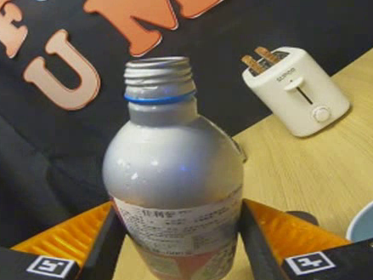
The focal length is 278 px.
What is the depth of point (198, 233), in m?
0.11
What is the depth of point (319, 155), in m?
0.36
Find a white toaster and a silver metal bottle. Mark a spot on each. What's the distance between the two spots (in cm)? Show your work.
White toaster: pixel (297, 89), depth ≈ 41.4 cm
Silver metal bottle: pixel (172, 176), depth ≈ 10.0 cm
Difference in the image plane ≈ 21.5 cm
Depth difference = 41.4 - 10.0 = 31.4 cm
Straight-line distance = √(difference in the image plane² + depth difference²) = √(21.5² + 31.4²) = 38.1 cm
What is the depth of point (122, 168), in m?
0.11
